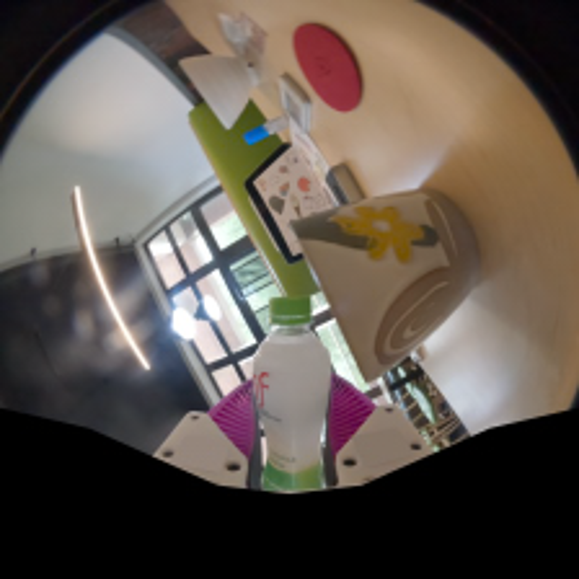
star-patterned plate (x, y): Not in frame
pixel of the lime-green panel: [241, 161]
